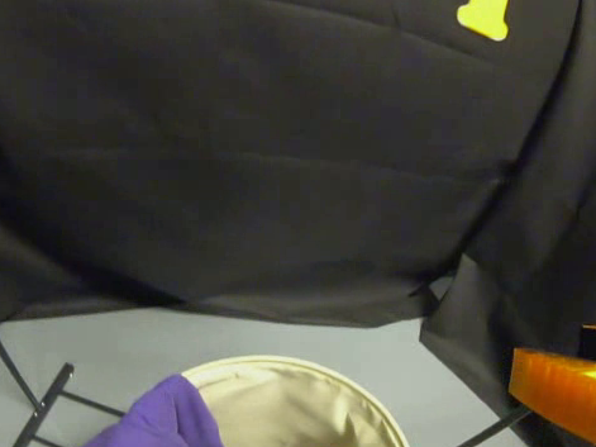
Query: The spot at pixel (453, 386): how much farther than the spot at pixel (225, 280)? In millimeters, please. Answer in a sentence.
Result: Seen from the camera, the spot at pixel (453, 386) lies further off than the spot at pixel (225, 280) by about 174 millimeters.
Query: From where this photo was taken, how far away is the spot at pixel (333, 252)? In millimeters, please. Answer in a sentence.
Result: The z-distance from the camera to the spot at pixel (333, 252) is 977 millimeters.
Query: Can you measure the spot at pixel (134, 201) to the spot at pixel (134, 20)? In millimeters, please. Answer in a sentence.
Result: As the crow flies, the spot at pixel (134, 201) to the spot at pixel (134, 20) is 398 millimeters.
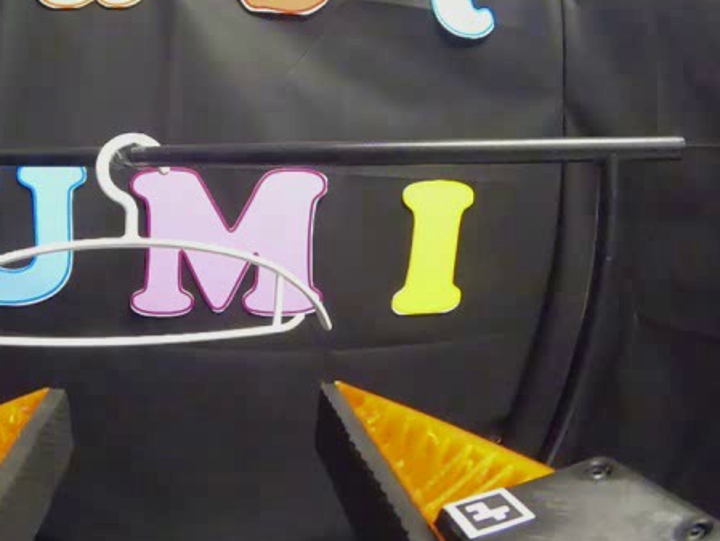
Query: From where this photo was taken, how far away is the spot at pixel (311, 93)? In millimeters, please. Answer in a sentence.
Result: The z-distance from the camera to the spot at pixel (311, 93) is 891 millimeters.
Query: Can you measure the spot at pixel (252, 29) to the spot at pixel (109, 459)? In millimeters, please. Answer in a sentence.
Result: As the crow flies, the spot at pixel (252, 29) to the spot at pixel (109, 459) is 993 millimeters.
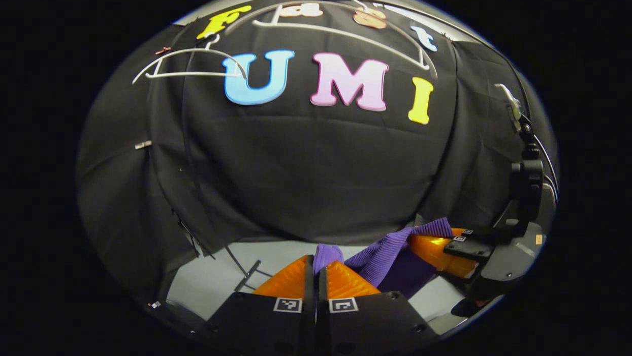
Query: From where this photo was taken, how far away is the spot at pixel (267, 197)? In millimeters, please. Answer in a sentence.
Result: The z-distance from the camera to the spot at pixel (267, 197) is 807 millimeters.
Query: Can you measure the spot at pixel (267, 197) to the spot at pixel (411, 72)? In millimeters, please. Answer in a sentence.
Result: As the crow flies, the spot at pixel (267, 197) to the spot at pixel (411, 72) is 1036 millimeters.
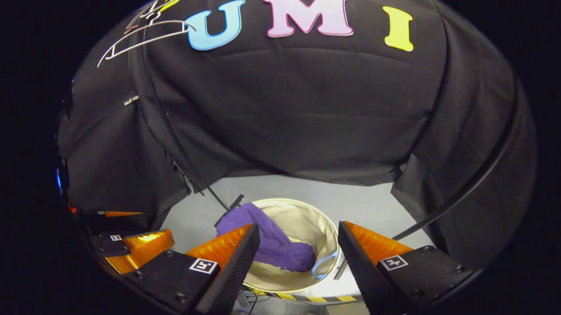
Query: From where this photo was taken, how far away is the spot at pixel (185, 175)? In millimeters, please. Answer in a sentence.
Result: The z-distance from the camera to the spot at pixel (185, 175) is 1074 millimeters.
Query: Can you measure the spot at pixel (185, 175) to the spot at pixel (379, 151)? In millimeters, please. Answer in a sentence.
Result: As the crow flies, the spot at pixel (185, 175) to the spot at pixel (379, 151) is 1332 millimeters.
